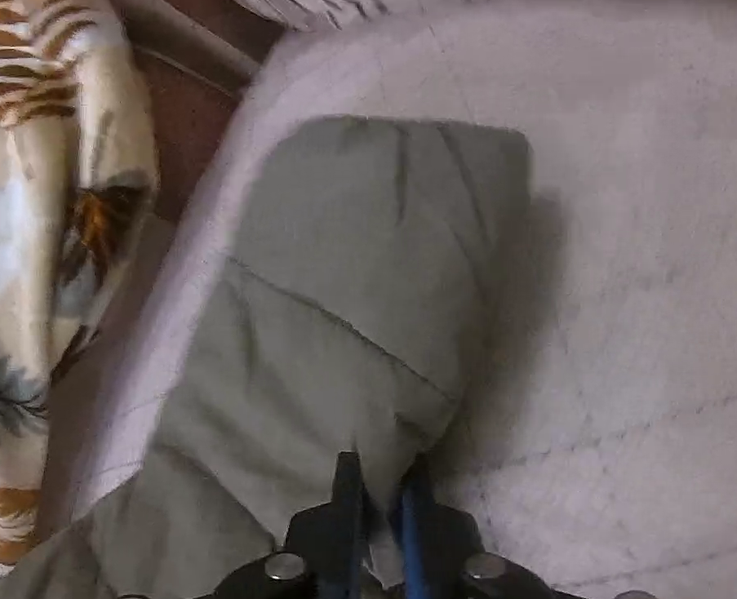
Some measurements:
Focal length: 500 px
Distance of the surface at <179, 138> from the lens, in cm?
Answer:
I'd estimate 29cm.
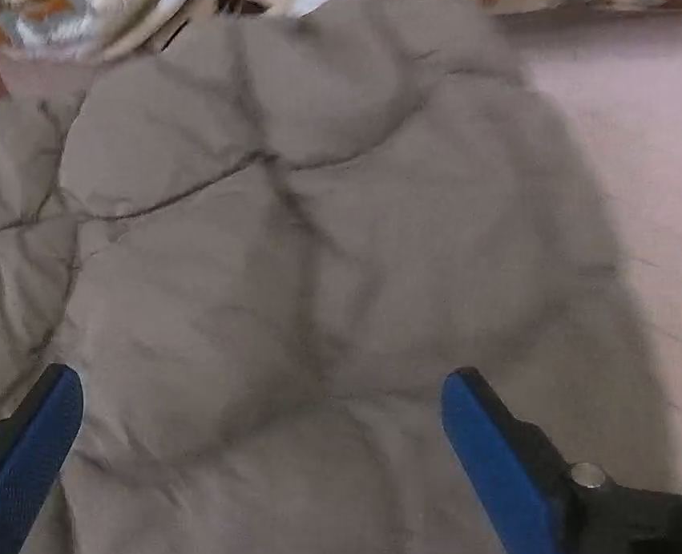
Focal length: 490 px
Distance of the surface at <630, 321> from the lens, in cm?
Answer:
I'd estimate 24cm.
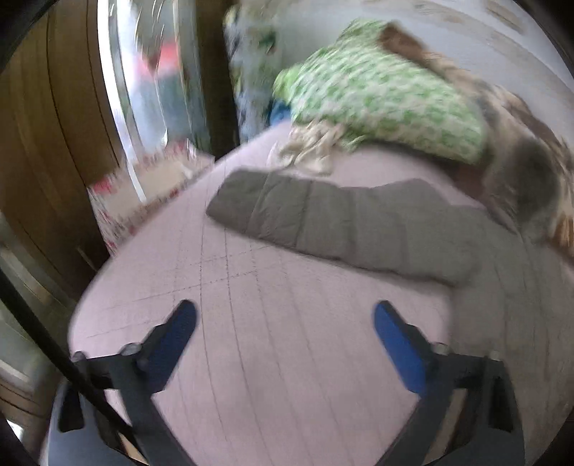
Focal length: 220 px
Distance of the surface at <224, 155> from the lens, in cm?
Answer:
I'd estimate 89cm.
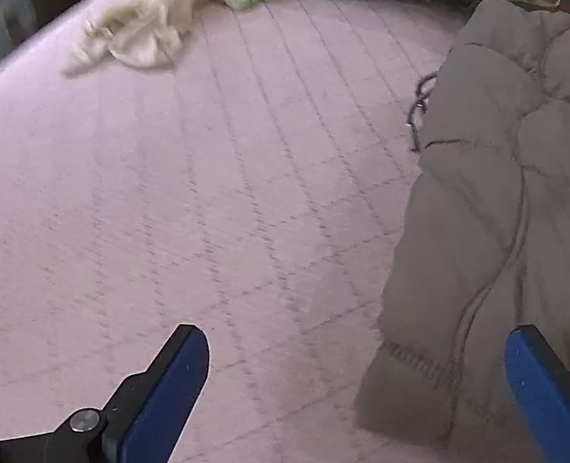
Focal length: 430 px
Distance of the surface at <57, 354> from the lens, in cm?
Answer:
I'd estimate 21cm.
